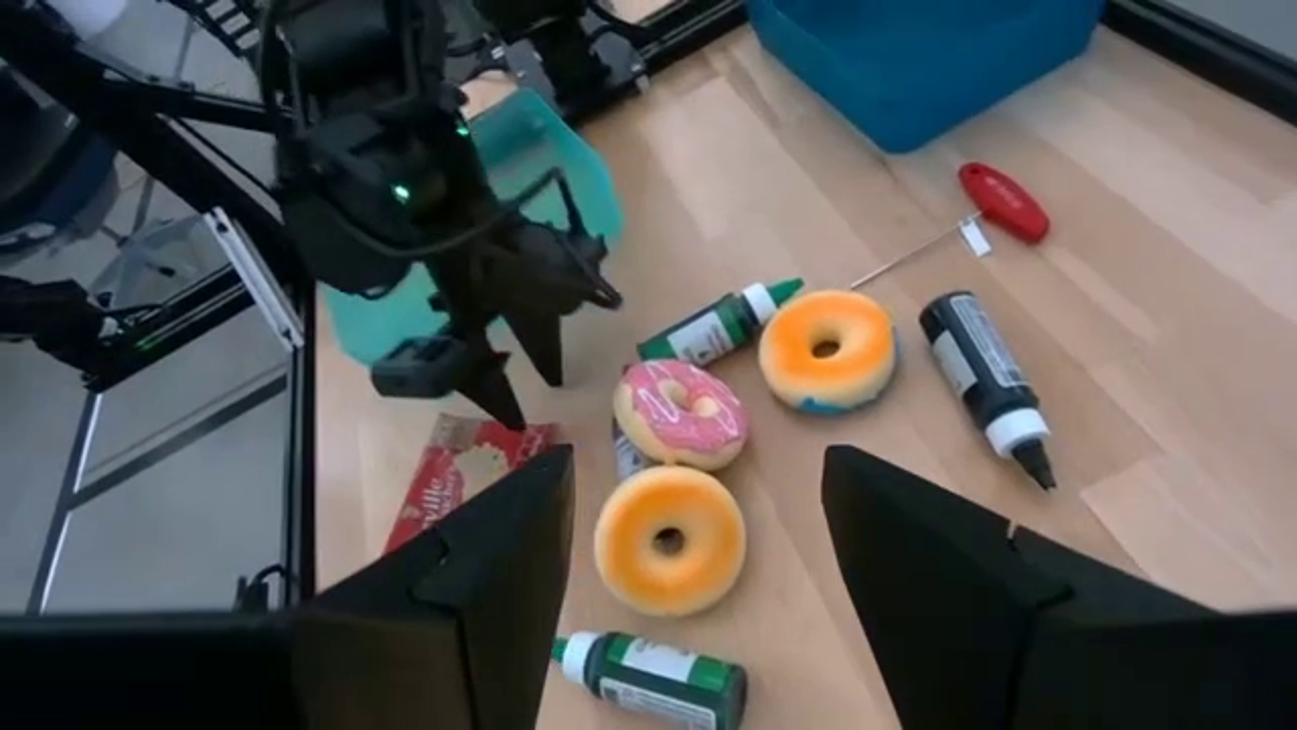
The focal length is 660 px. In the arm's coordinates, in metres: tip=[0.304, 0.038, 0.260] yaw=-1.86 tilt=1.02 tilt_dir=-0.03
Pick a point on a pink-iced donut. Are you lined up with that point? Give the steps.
Pink-iced donut: pixel (677, 408)
Going straight down, the gripper lands at: (884, 699)
Gap right in the image ≈ -0.080 m
Gap up in the image ≈ 0.148 m
Image right, in the arm's axes = (cos(yaw), sin(yaw)) = (cos(-1.86), sin(-1.86)) = (-0.285, -0.958)
Image up, in the arm's axes = (-sin(yaw), cos(yaw)) = (0.958, -0.285)
Move = gap right × image right + gap up × image up = -0.080 × (-0.285, -0.958) + 0.148 × (0.958, -0.285) = (0.165, 0.034) m
Target = tip + move = (0.304, 0.038) + (0.165, 0.034) = (0.469, 0.072) m
Length of the move = √(0.165² + 0.034²) = 0.168 m
Lined up (within 0.02 m)? 0.168 ≥ 0.02, so no
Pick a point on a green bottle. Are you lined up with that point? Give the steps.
Green bottle: pixel (718, 327)
Going straight down, the gripper lands at: (884, 699)
Gap right in the image ≈ -0.060 m
Gap up in the image ≈ 0.221 m
Image right, in the arm's axes = (cos(yaw), sin(yaw)) = (cos(-1.86), sin(-1.86)) = (-0.285, -0.958)
Image up, in the arm's axes = (-sin(yaw), cos(yaw)) = (0.958, -0.285)
Move = gap right × image right + gap up × image up = -0.060 × (-0.285, -0.958) + 0.221 × (0.958, -0.285) = (0.229, -0.006) m
Target = tip + move = (0.304, 0.038) + (0.229, -0.006) = (0.533, 0.032) m
Length of the move = √(0.229² + (-0.006)²) = 0.229 m
Lined up (within 0.02 m)? 0.229 ≥ 0.02, so no
